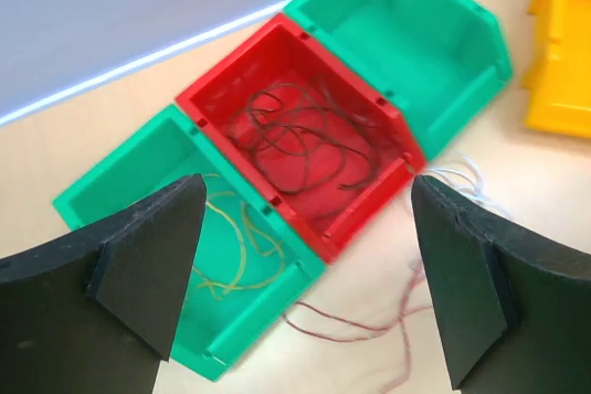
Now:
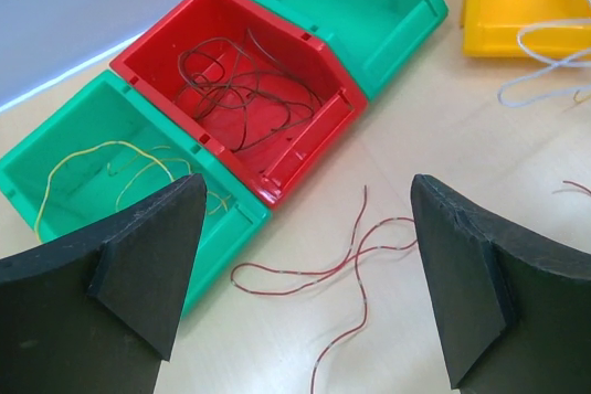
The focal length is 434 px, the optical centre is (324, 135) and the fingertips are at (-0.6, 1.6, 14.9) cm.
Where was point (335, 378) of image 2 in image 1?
out of view
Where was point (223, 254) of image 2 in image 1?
[282, 306]
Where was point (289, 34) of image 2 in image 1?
[363, 95]
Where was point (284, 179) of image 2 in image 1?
[343, 238]
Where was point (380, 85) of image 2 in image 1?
[441, 149]
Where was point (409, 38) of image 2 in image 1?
[474, 103]
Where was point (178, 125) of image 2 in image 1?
[248, 181]
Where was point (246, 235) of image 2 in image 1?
[304, 290]
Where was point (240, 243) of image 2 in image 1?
[298, 296]
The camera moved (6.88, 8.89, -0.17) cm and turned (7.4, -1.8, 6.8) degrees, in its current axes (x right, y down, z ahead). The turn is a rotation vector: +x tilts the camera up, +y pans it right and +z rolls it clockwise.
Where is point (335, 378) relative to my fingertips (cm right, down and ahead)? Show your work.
Match in image 1: out of view, so can't triangulate
Depth ≈ 29.7 cm
Right of the camera ≈ 0.7 cm
Down from the camera ≈ 16.8 cm
From the fingertips = (right, down, depth) − fingertips = (0.7, 16.8, 29.7) − (-0.6, 1.6, 14.9) = (1.3, 15.2, 14.8) cm
Between the fingers? no
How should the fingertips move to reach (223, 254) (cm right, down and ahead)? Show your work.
Match in image 1: (282, 306)
Lens distortion: small
Without the rotation = (282, 306) rotated by (-7.4, 1.8, -6.8) degrees = (319, 377)
Shift in y = 377 − 254 = 123 px
Pixels from centre = 377 − 135 = 242 px
Depth = (focal length × move down − pixels from centre × move ahead) / shift = (434 × 8.89 − 242 × (-0.17)) / 123 = (3858.26 − (-41.14)) / 123 = 3899.4 / 123 = 31.7 cm
Right of the camera = (x − centre x) × depth / focal length = (223 − 324) × 31.7 / 434 = -7.4 cm
Down from the camera = (y − centre y) × depth / focal length = (254 − 135) × 31.7 / 434 = 8.7 cm
From the fingertips = (right, down, depth) − fingertips = (-7.4, 8.7, 31.7) − (-0.6, 1.6, 14.9) = (-6.8, 7.1, 16.8) cm
Between the fingers? no
